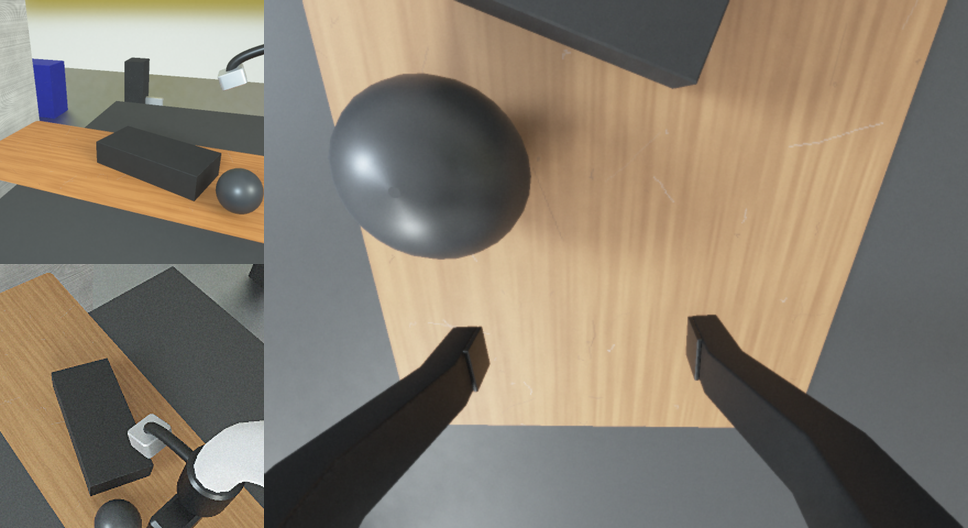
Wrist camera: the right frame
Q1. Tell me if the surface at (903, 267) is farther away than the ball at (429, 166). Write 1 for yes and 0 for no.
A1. 1

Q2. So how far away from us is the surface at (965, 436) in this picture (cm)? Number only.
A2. 25.9

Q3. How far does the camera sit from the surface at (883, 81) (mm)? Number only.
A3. 158

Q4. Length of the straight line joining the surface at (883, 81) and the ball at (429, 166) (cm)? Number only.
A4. 19.0

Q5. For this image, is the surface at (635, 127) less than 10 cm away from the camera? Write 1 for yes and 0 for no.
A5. 0

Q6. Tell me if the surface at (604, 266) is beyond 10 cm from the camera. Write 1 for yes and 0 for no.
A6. 1

